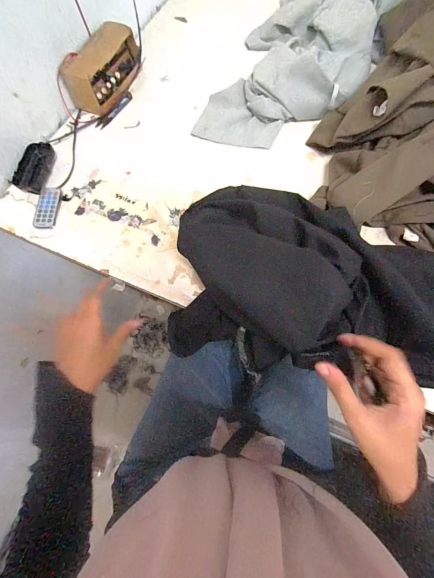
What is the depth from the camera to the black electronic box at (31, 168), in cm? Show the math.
Edge pixels: (47, 142), (24, 191)
Physical size parallel to the image plane ≈ 11.0 cm
Size in the image = sqrt((47 - 24)^2 + (191 - 142)^2) = 54 px
Focal length ≈ 250 px
Distance from the camera = focal length * physical size / size in the image = 250 * 11.0 / 54 = 50.9 cm
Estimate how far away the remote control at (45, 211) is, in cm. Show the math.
Edge pixels: (52, 188), (42, 229)
Physical size parallel to the image plane ≈ 8.2 cm
Size in the image = sqrt((52 - 42)^2 + (229 - 188)^2) = 42 px
Distance from the camera = focal length * physical size / size in the image = 250 * 8.2 / 42 = 48.8 cm
